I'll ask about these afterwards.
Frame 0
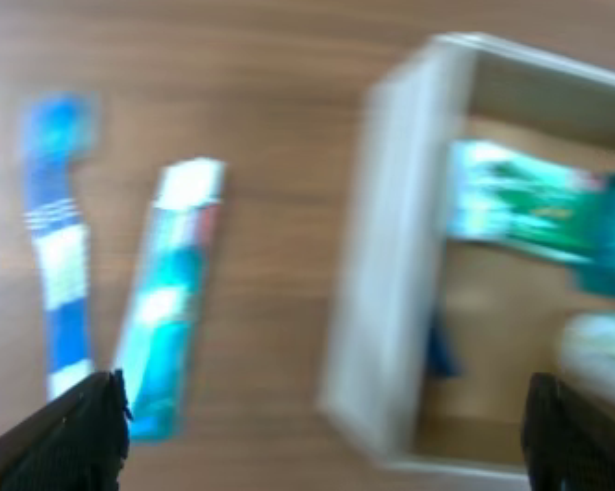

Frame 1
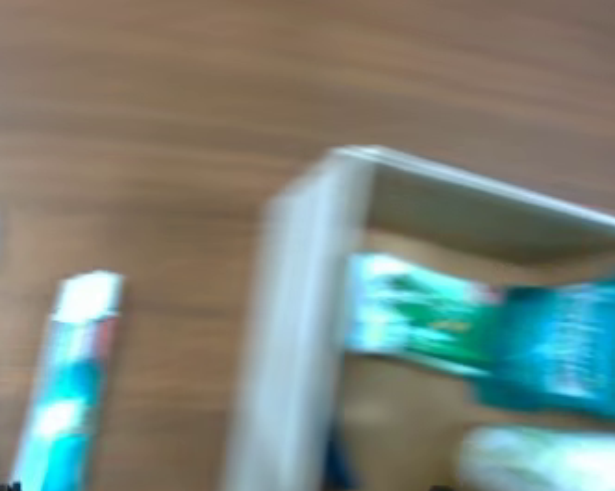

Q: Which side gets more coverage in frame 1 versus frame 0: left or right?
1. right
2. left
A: 1. right
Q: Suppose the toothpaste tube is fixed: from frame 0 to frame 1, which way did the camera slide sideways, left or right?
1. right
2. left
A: 1. right
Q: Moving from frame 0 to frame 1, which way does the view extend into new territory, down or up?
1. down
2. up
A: 2. up
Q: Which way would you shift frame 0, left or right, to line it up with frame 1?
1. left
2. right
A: 1. left
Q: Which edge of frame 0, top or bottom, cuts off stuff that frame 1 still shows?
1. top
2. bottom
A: 1. top
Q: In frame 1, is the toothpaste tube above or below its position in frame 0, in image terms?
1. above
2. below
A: 2. below
